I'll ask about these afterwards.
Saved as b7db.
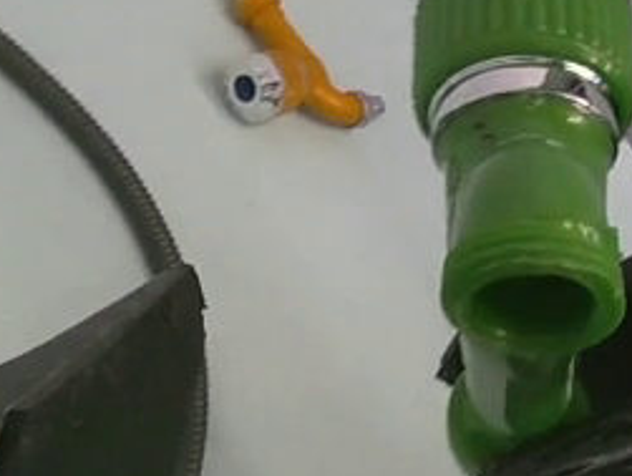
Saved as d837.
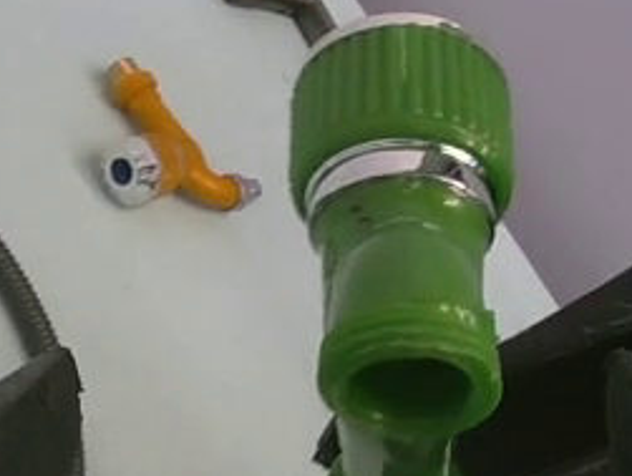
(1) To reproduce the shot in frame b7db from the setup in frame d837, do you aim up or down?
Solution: down
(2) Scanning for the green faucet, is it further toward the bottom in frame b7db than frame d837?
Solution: no
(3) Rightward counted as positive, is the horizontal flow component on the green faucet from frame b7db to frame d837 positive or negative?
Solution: negative
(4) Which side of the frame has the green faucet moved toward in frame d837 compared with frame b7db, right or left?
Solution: left
